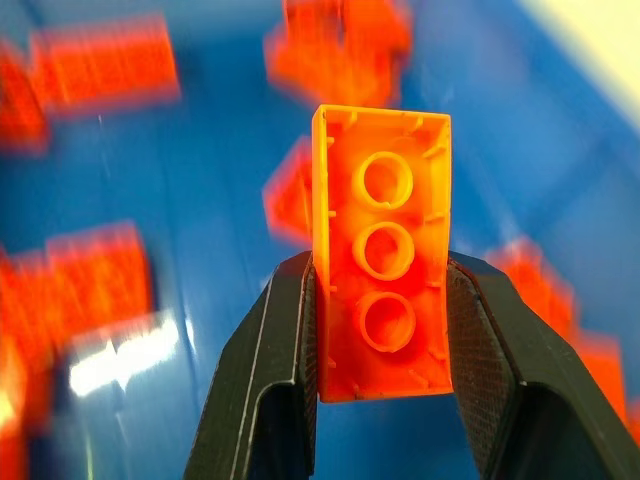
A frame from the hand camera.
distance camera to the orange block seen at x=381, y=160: 91 mm
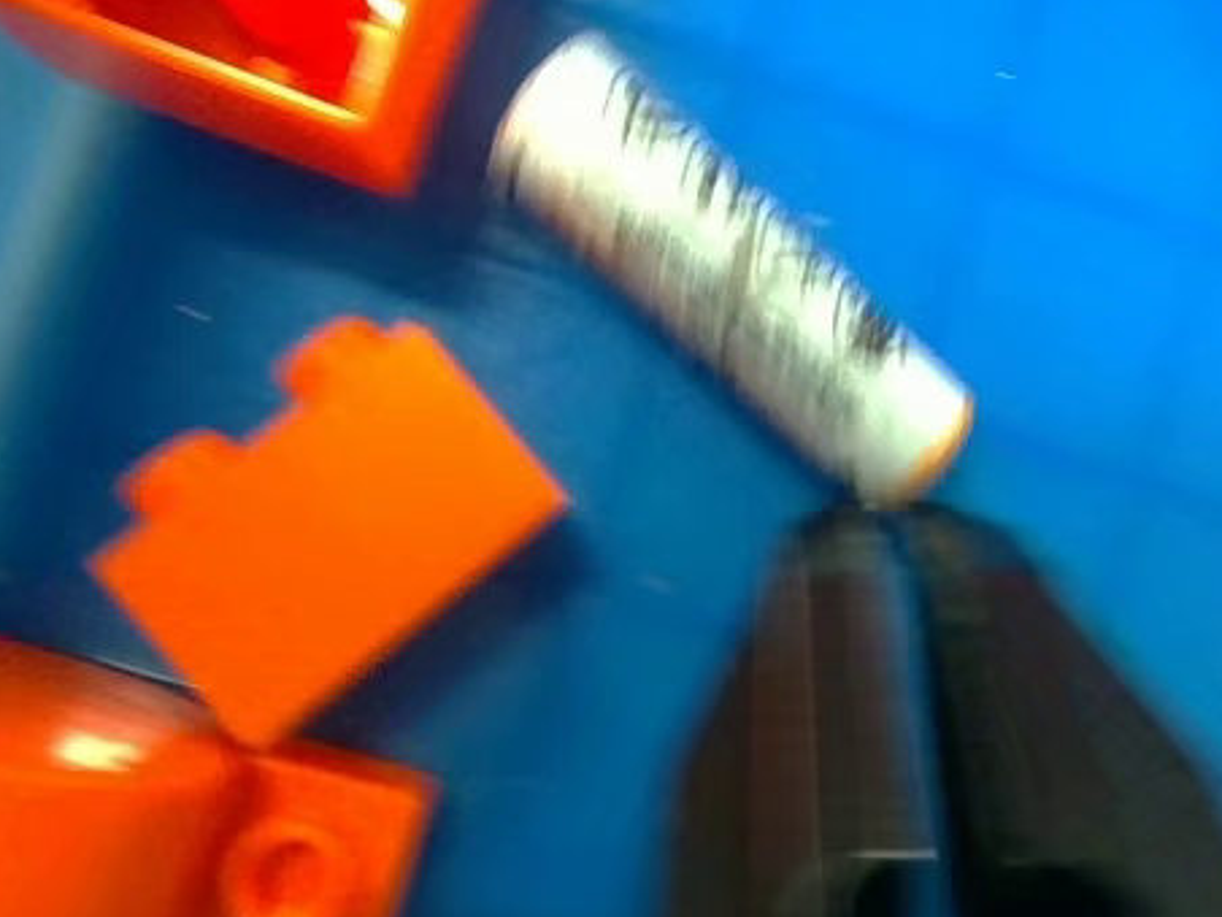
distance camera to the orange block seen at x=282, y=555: 83 mm
